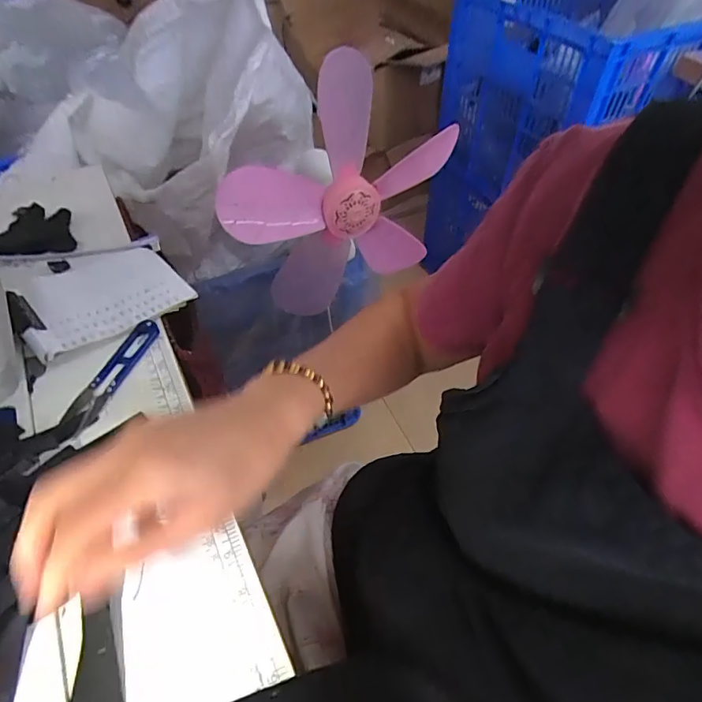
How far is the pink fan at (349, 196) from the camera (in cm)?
55.0
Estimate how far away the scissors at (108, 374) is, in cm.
41.0
